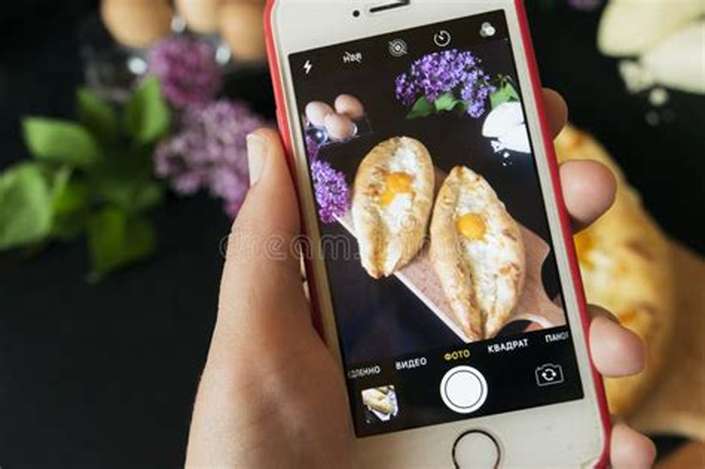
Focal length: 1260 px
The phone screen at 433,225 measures 51 millimeters across.
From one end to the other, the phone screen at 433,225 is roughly 87 millimeters.
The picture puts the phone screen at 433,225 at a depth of 282 millimeters.
